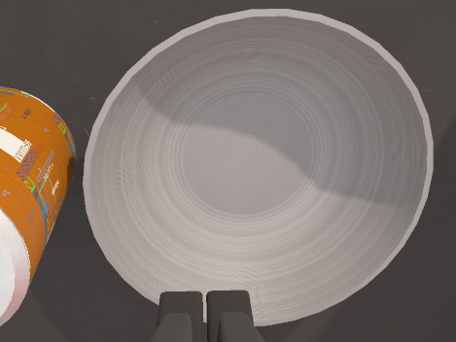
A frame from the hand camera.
**State whether the bowl at (260,163) appears left or right of the gripper.**
Right.

**From fingertips to the surface at (158,209), what's the distance?**
161 mm.

**The surface at (52,73), left of the hand or right of it?**
Left.

**The surface at (370,217), left of the hand or right of it?**
Right.

**Forward gap along the tool axis between gripper tips and the bowl at (260,163)?**
161 mm.

**how far do I still have to push forward to be even with the surface at (52,73)**
158 mm.

